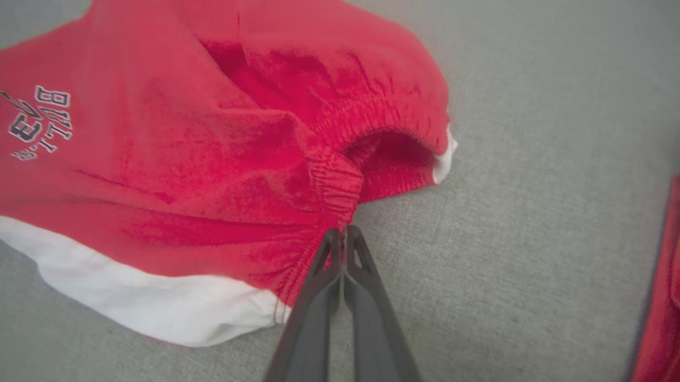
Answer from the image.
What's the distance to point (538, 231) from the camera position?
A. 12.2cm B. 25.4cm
A.
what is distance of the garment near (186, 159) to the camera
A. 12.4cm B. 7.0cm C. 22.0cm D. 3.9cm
A.
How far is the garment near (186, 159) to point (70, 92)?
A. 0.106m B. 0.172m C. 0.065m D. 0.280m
A.
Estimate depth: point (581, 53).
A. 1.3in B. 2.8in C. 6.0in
C.
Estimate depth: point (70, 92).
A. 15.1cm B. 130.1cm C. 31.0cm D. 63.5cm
A.
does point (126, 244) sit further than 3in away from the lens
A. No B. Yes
B.
